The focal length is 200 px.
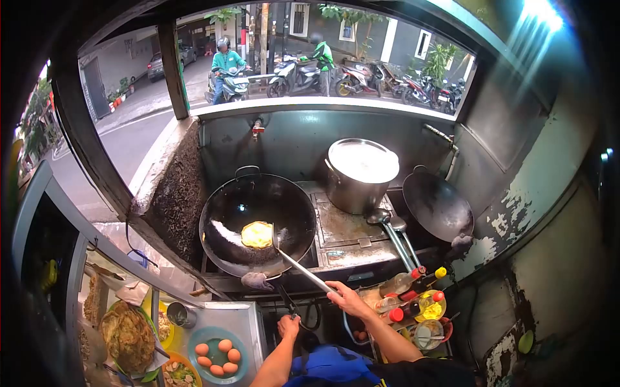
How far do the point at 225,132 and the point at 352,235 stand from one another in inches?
29.79

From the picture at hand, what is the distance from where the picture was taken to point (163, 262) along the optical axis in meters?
1.54

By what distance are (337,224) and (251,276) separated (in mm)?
454

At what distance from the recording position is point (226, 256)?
70.8 cm

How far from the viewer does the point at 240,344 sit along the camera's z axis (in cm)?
50.5

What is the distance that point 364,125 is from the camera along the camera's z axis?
95.8cm

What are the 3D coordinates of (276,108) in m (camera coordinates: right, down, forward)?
(-0.172, -0.433, 0.864)

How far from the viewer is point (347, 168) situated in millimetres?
813

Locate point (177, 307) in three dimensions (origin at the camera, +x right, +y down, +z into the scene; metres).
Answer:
(-0.530, 0.425, 0.556)

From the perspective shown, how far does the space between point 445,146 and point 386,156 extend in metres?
0.63

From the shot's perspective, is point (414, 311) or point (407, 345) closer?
point (407, 345)

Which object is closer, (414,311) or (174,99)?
(414,311)

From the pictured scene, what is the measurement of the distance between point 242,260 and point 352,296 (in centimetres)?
45.3

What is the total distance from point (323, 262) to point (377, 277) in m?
0.33

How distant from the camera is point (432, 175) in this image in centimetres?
102.8

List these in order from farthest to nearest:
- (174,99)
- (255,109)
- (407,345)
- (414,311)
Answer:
(255,109) → (174,99) → (414,311) → (407,345)

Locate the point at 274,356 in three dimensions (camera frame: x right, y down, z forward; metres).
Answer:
(-0.105, 0.437, 0.414)

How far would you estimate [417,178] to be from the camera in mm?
1042

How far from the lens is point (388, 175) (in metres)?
0.82

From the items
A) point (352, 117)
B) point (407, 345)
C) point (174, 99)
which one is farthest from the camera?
point (352, 117)

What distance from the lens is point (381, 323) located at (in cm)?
40.4

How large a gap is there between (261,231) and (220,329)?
458 millimetres

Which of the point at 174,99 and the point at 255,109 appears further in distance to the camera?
the point at 255,109
